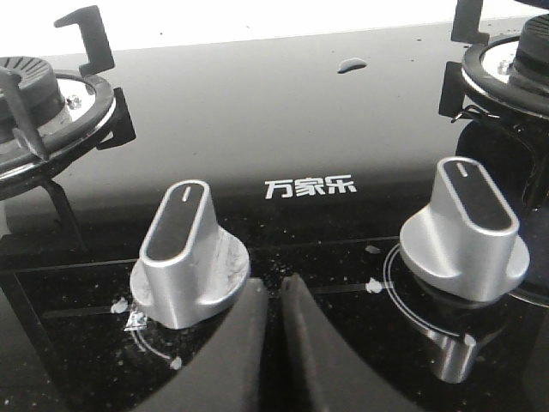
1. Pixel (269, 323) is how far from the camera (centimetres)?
Its depth is about 15 centimetres.
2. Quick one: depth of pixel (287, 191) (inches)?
Roughly 8 inches from the viewpoint.
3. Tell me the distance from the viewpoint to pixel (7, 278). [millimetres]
It's roughly 180 millimetres from the lens.
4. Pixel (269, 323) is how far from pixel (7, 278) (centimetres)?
Roughly 12 centimetres in a straight line.
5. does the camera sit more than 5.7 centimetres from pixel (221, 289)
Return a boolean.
true
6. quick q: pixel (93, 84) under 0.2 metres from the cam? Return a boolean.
false
